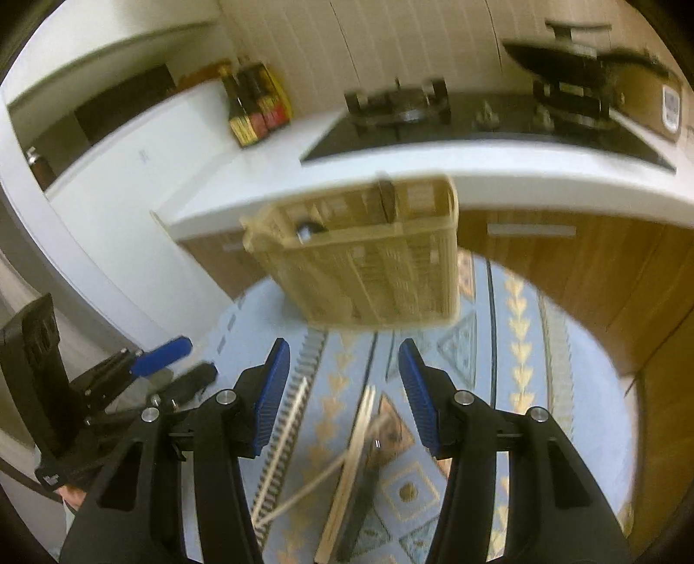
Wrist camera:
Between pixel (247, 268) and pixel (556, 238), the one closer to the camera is pixel (556, 238).
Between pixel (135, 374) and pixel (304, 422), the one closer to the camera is pixel (135, 374).
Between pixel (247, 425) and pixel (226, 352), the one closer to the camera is pixel (247, 425).
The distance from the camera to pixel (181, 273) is 55.2 centimetres.
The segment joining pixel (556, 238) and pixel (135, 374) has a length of 51.7 centimetres.
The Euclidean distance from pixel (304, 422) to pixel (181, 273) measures 48.9 centimetres.
